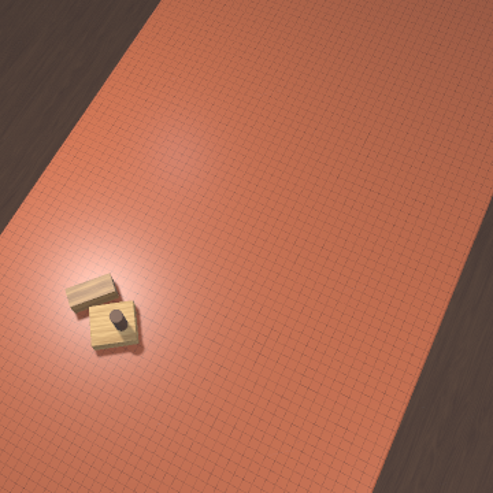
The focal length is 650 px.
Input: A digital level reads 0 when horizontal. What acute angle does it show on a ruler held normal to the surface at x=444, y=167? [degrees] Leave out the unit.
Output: 90
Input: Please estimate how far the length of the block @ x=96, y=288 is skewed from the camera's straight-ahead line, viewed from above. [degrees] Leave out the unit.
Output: 70
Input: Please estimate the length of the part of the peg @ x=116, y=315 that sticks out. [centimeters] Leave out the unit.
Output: 4
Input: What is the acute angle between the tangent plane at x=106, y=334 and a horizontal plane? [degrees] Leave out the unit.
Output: 0
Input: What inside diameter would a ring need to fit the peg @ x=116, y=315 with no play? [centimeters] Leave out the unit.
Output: 2
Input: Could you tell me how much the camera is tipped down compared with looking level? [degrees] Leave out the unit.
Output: 67
